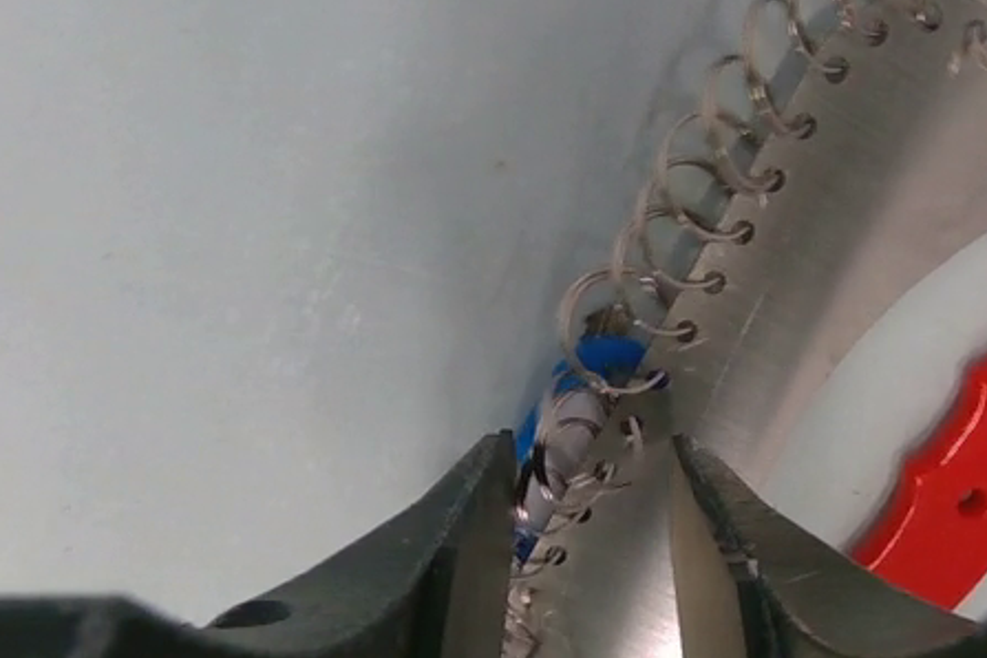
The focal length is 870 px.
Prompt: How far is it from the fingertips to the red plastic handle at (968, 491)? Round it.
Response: 8 cm

